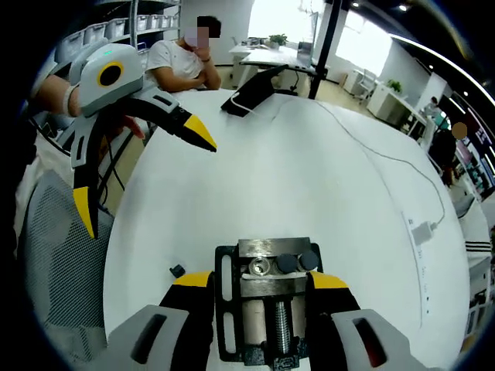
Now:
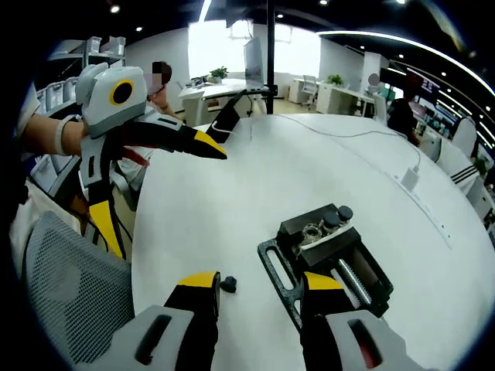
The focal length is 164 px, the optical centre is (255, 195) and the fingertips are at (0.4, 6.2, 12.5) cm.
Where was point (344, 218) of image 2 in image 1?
[303, 266]
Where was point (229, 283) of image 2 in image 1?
[178, 272]
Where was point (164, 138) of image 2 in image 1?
[156, 121]
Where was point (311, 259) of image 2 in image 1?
[249, 289]
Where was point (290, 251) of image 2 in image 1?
[238, 269]
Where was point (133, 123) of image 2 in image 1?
[127, 99]
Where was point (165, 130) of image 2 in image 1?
[158, 110]
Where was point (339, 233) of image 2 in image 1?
[291, 277]
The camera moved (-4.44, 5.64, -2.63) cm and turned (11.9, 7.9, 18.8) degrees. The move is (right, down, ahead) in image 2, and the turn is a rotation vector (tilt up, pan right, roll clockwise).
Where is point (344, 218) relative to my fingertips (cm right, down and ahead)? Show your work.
Same point in image 1: (303, 266)
Lens distortion: large, but it mostly cancels out here
Corrected for the turn = (303, 266) rotated by (-11.9, -7.9, -18.8) degrees = (310, 288)
Shift in y = 288 − 218 = 70 px
Pixels from centre = 288 − 195 = 93 px
Depth = (focal length × move down − pixels from centre × move ahead) / shift = (164 × 5.64 − 93 × (-2.63)) / 70 = (924.96 − (-244.59)) / 70 = 1169.55 / 70 = 16.7 cm
Right of the camera ≈ 10.1 cm
Down from the camera ≈ 2.6 cm
From the fingertips = (right, down, depth) − fingertips = (10.1, 2.6, 16.7) − (0.4, 6.2, 12.5) = (9.7, -3.6, 4.2) cm
If I closed now, would that point be between the fingertips? no
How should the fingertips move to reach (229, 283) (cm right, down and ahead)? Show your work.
Same point in image 1: (178, 272)
Lens distortion: too large to triangulate
Depth by eye ≈ 15.5 cm
Right of the camera ≈ -2.7 cm
Down from the camera ≈ 9.3 cm
From the fingertips = (right, down, depth) − fingertips = (-2.7, 9.3, 15.5) − (0.4, 6.2, 12.5) = (-3.1, 3.1, 3.0) cm
If I closed now, would that point be between the fingertips? no
